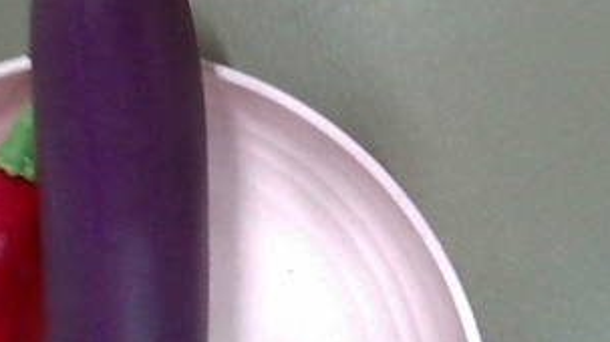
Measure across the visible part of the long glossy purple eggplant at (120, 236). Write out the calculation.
True span: about 3.4 cm
Opposite edges: (44, 239), (205, 234)
Span in the image = sqrt((205 - 44)^2 + (239 - 234)^2) = 161 px
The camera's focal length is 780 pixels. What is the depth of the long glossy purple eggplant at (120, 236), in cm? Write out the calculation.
Depth = focal length * true span / span in the image = 780 * 3.4 / 161 = 16.5 cm
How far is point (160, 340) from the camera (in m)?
0.164
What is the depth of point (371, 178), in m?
0.194
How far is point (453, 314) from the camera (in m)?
0.192
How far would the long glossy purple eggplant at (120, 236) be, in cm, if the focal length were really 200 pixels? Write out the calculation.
Depth = focal length * true span / span in the image = 200 * 3.4 / 161 = 4.2 cm
